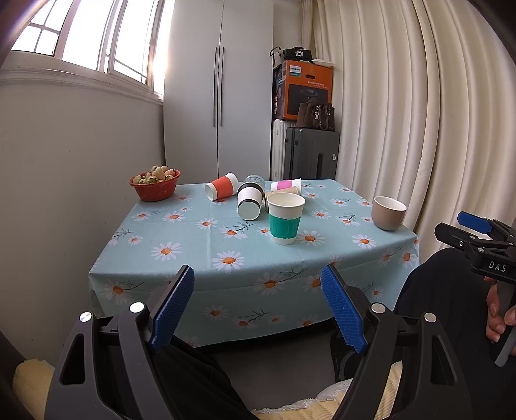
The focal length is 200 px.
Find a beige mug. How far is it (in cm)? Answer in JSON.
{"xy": [388, 213], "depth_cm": 42.9}
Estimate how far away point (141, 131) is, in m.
1.131
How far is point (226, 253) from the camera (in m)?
0.376
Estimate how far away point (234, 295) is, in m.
0.353
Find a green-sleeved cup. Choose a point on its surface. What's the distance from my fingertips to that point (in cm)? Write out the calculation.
Where the fingertips would meet: pixel (258, 268), depth ≈ 13.1 cm
Green-sleeved cup: pixel (284, 218), depth ≈ 37.2 cm
Ahead = object depth - fingertip depth = 37.2 - 13.1 = 24.1 cm
Right of the fingertips ≈ 5.0 cm
Down from the fingertips ≈ -3.0 cm
Distance = √(ahead² + right² + down²) = √(24.1² + 5.0² + (-3.0)²) = 24.8 cm
